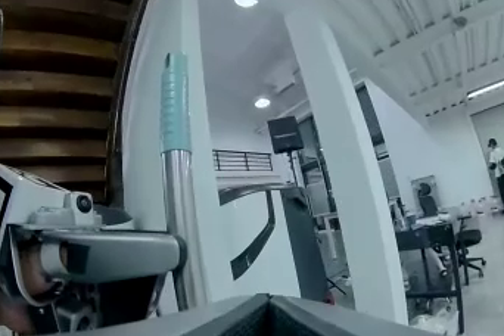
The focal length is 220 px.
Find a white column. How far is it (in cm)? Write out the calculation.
Pixel: (354, 177)
Opposite edges: (328, 171), (374, 160)
Apparent size = √((374 - 328)² + (171 - 160)²) = 47 px
True size ≈ 27.2 cm
Distance = focal length × true size / apparent size = 220 × 27.2 / 47 = 127.3 cm
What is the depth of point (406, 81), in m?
3.314
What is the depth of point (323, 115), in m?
1.334
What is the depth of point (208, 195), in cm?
75.4
